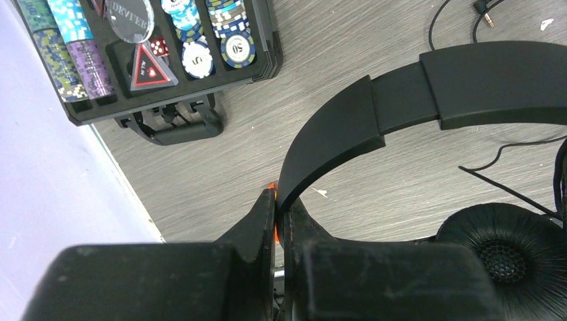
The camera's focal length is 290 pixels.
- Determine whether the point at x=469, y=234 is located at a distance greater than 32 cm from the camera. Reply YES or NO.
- NO.
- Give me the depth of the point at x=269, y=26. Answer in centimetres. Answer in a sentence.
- The estimated depth of the point at x=269, y=26 from the camera is 30.4 cm.
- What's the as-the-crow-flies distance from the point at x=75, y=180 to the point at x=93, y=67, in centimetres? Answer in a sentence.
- The estimated distance from the point at x=93, y=67 to the point at x=75, y=180 is 25.1 cm.
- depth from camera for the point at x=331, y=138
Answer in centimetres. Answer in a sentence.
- The point at x=331, y=138 lies at roughly 8.9 cm from the camera.
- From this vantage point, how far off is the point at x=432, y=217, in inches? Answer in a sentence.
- The z-distance from the camera to the point at x=432, y=217 is 14.0 in.
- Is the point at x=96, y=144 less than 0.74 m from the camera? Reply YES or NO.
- YES.
